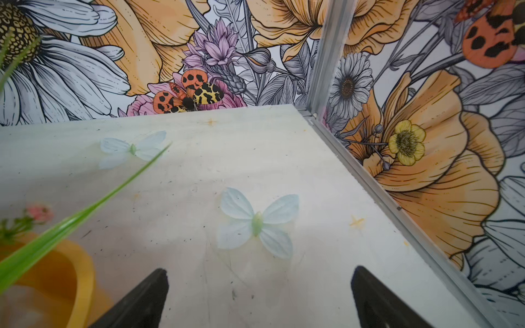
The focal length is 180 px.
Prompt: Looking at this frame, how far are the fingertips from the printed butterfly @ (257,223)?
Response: 12.7 cm

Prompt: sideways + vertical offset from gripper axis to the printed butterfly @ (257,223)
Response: left by 0.2 cm and down by 6.4 cm

